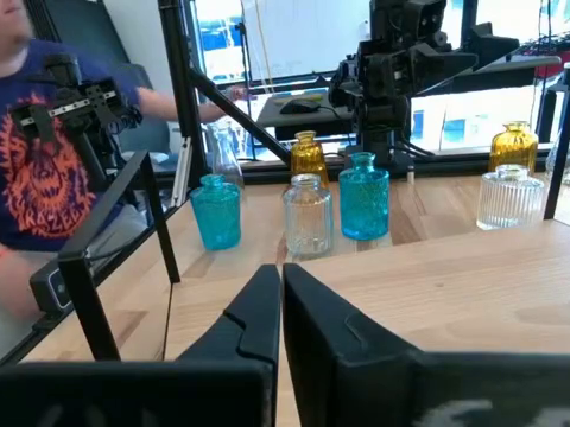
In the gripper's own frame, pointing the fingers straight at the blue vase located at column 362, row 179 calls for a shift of 14.0 cm to the right and 7.6 cm down.
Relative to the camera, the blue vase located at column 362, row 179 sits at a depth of 48.9 cm.
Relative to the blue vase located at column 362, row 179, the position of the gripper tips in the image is lower.
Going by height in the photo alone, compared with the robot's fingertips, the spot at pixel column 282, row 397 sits lower.
